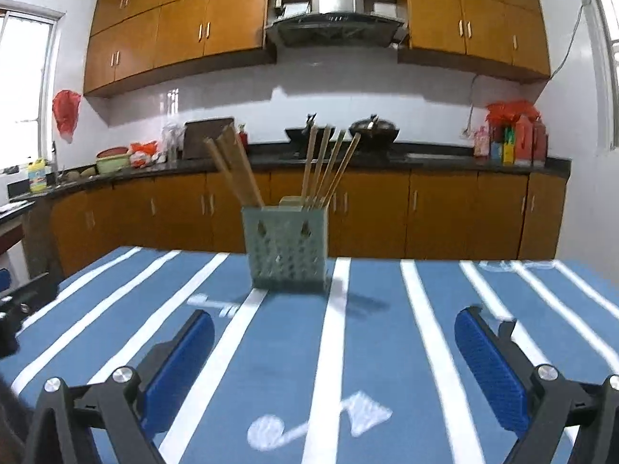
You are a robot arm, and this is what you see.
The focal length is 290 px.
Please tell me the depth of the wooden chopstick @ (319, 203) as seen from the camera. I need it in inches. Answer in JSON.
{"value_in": 17.9}

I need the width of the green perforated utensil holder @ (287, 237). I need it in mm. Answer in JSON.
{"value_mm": 132}

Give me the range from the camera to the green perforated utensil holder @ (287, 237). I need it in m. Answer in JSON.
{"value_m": 0.451}

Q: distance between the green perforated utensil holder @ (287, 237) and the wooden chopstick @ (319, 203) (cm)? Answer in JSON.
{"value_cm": 7.2}

